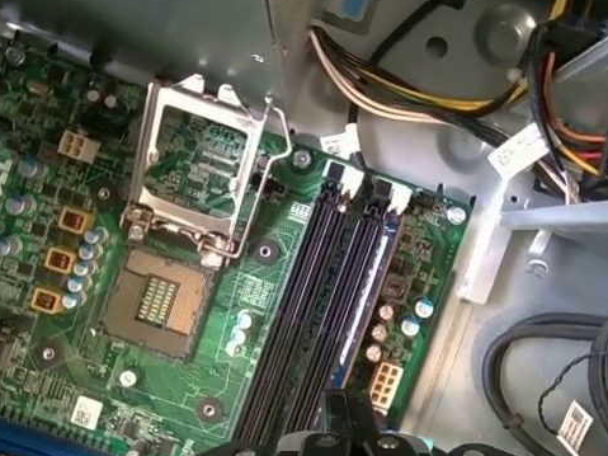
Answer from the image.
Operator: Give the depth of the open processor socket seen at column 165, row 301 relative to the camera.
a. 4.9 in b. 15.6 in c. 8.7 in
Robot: c
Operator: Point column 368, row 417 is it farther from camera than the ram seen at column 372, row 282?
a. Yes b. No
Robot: b
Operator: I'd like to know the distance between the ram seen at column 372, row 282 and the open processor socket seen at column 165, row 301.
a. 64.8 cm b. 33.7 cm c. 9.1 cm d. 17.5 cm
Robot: c
